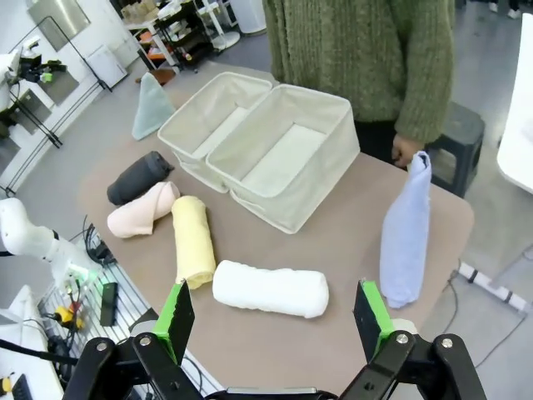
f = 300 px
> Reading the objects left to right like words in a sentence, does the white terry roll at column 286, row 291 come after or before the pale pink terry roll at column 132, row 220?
after
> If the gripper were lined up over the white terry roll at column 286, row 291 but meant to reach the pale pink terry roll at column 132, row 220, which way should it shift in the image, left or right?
left
